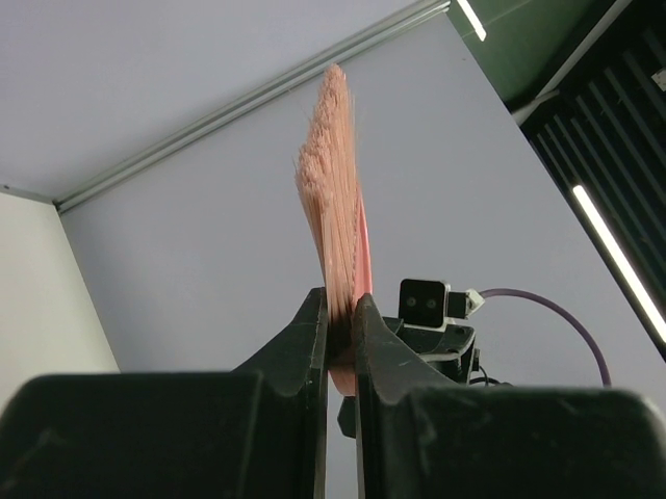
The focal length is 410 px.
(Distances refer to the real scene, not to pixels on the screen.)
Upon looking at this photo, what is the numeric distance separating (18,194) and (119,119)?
255 mm

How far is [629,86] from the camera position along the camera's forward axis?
1886mm

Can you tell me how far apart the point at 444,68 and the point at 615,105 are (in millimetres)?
1684

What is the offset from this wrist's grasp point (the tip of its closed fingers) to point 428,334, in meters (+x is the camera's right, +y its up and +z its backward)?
(0.067, -0.045, -0.160)

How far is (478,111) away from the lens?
810mm

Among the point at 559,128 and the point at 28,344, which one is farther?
the point at 559,128

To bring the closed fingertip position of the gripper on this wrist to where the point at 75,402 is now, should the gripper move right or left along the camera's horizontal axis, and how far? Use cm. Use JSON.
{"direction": "left", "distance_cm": 2.3}

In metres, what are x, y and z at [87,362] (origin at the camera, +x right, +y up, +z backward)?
(-0.455, -0.204, -0.731)

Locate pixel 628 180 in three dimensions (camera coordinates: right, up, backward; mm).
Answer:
(1520, 366, -2109)

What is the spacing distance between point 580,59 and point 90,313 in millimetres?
2393

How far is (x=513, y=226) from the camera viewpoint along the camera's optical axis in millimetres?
769

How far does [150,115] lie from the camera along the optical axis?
79.4 cm

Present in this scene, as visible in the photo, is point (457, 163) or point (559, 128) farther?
point (559, 128)

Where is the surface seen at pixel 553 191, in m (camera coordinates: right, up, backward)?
(0.409, 0.111, -0.769)

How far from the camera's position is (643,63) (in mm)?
1780

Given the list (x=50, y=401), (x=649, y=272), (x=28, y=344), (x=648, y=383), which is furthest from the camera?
(x=649, y=272)

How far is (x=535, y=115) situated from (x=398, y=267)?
7.591 ft

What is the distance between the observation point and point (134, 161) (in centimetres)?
88.7

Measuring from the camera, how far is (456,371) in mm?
290

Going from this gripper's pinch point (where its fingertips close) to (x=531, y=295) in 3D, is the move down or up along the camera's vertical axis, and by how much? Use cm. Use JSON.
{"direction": "down", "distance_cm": 6.4}

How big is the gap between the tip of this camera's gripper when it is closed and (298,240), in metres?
0.696

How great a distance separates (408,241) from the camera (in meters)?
0.791

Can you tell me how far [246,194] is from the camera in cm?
86.6

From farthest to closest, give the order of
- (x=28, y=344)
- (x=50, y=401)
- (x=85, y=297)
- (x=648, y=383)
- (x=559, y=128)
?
1. (x=559, y=128)
2. (x=85, y=297)
3. (x=648, y=383)
4. (x=28, y=344)
5. (x=50, y=401)

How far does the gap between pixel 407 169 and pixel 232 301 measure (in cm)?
44.8

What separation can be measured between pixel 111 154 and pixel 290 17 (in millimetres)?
461

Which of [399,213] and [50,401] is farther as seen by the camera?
[399,213]
